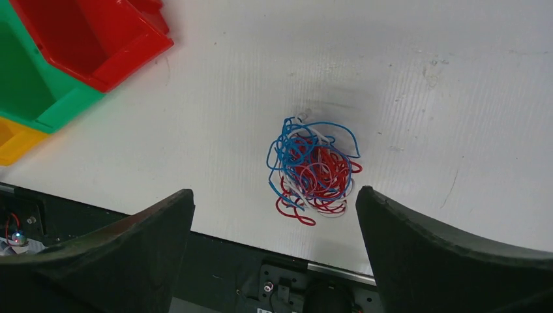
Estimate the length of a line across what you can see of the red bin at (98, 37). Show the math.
Real span: about 13.6 cm
Opposite edges: (37, 46), (171, 46)
Apparent span = 171 - 37 = 134 px
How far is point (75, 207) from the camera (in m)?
0.47
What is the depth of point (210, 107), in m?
0.35
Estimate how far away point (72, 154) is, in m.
0.43
